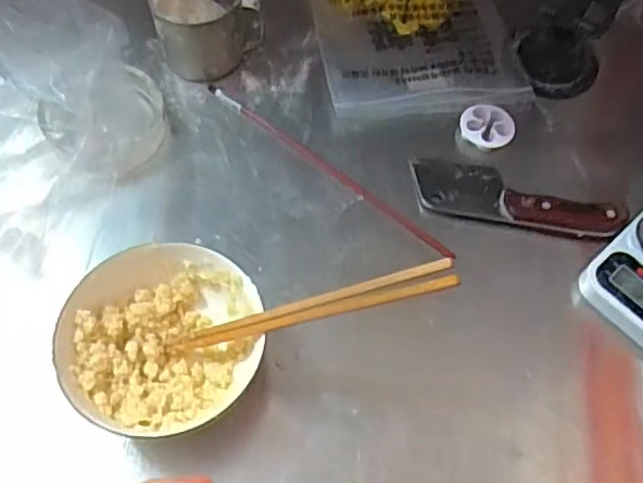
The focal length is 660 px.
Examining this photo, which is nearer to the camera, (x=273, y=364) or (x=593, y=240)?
(x=273, y=364)

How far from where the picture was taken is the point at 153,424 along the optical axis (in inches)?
16.86

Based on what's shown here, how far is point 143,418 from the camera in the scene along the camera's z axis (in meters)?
0.430

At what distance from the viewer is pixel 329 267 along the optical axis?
54.2 centimetres

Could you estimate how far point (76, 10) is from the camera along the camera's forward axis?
0.613 metres

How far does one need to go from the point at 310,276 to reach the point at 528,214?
19.3cm

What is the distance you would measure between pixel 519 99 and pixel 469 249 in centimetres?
18.6

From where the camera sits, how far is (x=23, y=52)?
58.1cm

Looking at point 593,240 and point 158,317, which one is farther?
point 593,240

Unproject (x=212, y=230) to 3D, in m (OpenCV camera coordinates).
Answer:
(-0.091, -0.010, 0.549)

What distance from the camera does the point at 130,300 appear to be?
482mm

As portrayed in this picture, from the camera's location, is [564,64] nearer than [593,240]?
No

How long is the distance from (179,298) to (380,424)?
0.576ft

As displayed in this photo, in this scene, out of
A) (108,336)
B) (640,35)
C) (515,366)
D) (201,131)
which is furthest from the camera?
(640,35)

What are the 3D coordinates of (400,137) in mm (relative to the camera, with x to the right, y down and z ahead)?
(73, -96, 608)

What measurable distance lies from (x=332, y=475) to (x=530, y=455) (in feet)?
0.492

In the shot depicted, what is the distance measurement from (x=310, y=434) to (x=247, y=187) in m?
0.219

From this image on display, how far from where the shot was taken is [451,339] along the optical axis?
509 mm

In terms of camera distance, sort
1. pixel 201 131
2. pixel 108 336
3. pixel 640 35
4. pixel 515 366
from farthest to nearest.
pixel 640 35, pixel 201 131, pixel 515 366, pixel 108 336

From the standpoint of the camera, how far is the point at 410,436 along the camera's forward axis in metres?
0.481

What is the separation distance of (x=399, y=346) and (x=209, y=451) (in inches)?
6.36

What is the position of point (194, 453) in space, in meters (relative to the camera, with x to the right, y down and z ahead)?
(-0.089, 0.148, 0.460)

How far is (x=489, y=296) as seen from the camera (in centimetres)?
52.0
